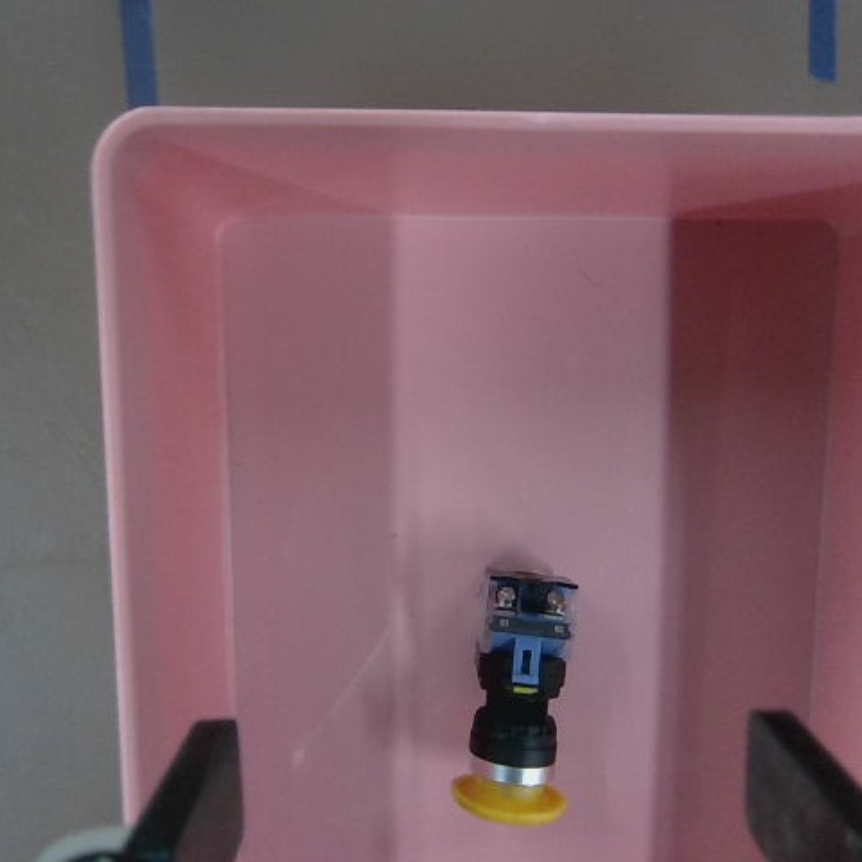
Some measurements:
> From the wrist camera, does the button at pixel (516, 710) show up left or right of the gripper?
Going by the photo, right.
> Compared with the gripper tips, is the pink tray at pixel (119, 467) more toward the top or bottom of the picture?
The pink tray at pixel (119, 467) is closer to the top edge than the gripper tips.
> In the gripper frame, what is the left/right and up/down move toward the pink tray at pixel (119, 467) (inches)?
The gripper should go 3.3 in to the left and 1.8 in up.
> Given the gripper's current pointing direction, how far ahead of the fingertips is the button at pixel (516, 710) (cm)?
10.3 cm forward.
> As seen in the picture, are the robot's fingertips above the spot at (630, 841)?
Yes.
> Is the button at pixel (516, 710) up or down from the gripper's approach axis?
In the end effector's frame, pointing straight at the button at pixel (516, 710) requires the gripper to move down.
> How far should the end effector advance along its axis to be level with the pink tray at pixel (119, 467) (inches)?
Looks like 1.4 in.
